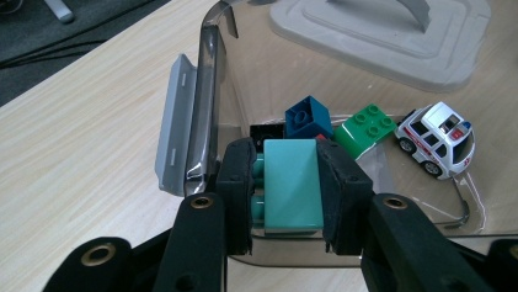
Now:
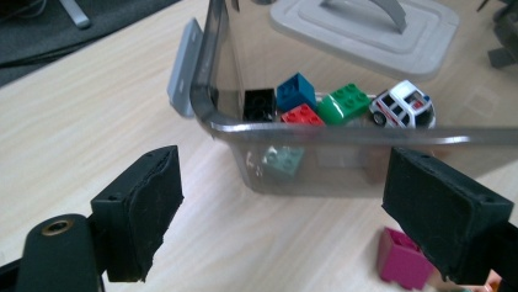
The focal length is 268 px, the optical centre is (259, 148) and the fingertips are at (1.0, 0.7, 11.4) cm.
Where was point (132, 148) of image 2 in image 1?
[124, 195]
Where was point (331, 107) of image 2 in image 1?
[350, 137]
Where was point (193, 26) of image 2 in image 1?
[183, 65]
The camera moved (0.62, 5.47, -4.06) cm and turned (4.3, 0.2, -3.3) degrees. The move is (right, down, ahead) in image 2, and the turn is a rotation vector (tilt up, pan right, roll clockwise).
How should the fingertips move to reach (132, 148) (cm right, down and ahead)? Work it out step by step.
Same point in image 1: (124, 195)
Lens distortion: small
Without the rotation = (124, 195) rotated by (-4.3, -0.2, 3.3) degrees = (118, 208)
Disparity in y = 208 − 148 = 60 px
Pixels from centre = 208 − 148 = 60 px
Depth = (focal length × move down − pixels from centre × move ahead) ÷ disparity = (268 × 5.47 − 60 × (-4.06)) ÷ 60 = (1465.96 − (-243.6)) ÷ 60 = 1709.56 ÷ 60 = 28.5 cm
Right of the camera = (x − centre x) × depth ÷ focal length = (132 − 259) × 28.5 ÷ 268 = -13.5 cm
Down from the camera = (y − centre y) × depth ÷ focal length = (148 − 148) × 28.5 ÷ 268 = 0.0 cm
From the fingertips = (right, down, depth) − fingertips = (-13.5, 0.0, 28.5) − (1.0, 0.7, 11.4) = (-14.5, -0.7, 17.1) cm
If I closed now, would that point be between the fingertips? no
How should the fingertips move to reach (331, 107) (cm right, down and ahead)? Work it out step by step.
Same point in image 1: (350, 137)
Lens distortion: small
Without the rotation = (350, 137) rotated by (-4.3, -0.2, 3.3) degrees = (349, 162)
Disparity in y = 162 − 107 = 55 px
Pixels from centre = 162 − 148 = 14 px
Depth = (focal length × move down − pixels from centre × move ahead) ÷ disparity = (268 × 5.47 − 14 × (-4.06)) ÷ 55 = (1465.96 − (-56.84)) ÷ 55 = 1522.8 ÷ 55 = 27.7 cm
Right of the camera = (x − centre x) × depth ÷ focal length = (331 − 259) × 27.7 ÷ 268 = 7.4 cm
Down from the camera = (y − centre y) × depth ÷ focal length = (107 − 148) × 27.7 ÷ 268 = -4.2 cm
From the fingertips = (right, down, depth) − fingertips = (7.4, -4.2, 27.7) − (1.0, 0.7, 11.4) = (6.4, -4.9, 16.3) cm
If I closed now, would that point be between the fingertips? no
